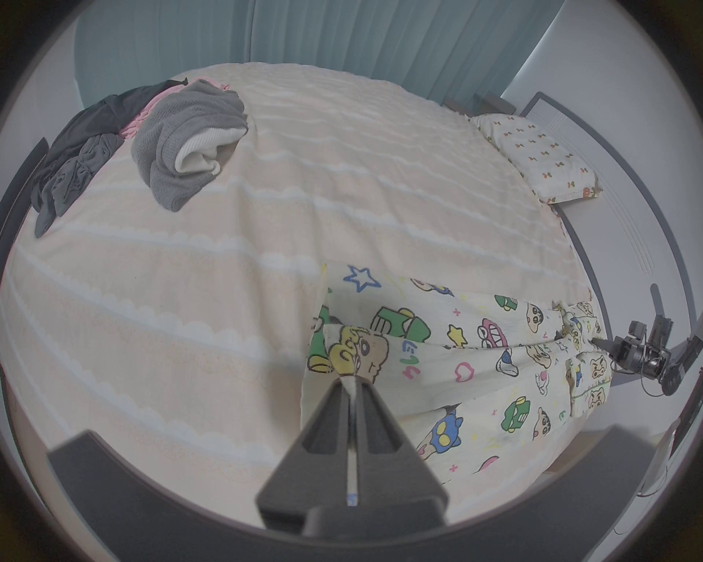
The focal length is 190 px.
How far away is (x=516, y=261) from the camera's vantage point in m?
0.256

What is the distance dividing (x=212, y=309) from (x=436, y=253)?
22.9cm

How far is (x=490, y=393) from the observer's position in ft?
0.451

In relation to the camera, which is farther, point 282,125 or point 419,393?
point 282,125

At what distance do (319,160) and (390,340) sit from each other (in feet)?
0.767

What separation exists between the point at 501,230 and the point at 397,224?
0.236 meters

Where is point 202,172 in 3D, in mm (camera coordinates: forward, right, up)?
(168, -173, 127)

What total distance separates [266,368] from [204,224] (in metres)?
0.148

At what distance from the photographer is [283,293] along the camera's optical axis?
149 millimetres

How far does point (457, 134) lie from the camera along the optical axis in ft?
1.642

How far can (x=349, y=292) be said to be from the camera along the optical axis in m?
0.133

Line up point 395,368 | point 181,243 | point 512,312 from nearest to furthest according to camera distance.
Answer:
point 395,368 < point 181,243 < point 512,312

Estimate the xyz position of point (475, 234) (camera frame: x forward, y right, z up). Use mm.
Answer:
(249, 188, 70)

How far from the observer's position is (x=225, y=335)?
0.123 metres

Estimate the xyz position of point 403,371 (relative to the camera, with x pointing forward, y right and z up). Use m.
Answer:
(0.116, 0.035, -0.060)

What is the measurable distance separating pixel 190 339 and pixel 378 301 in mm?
146

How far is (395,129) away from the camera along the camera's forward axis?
0.348 meters

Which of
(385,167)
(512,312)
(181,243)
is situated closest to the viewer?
(181,243)

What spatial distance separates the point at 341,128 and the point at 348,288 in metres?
0.324

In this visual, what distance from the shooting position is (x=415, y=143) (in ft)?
1.099

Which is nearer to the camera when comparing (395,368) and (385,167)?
(395,368)

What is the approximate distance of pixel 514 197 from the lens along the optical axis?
38.8 cm

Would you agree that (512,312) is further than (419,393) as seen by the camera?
Yes
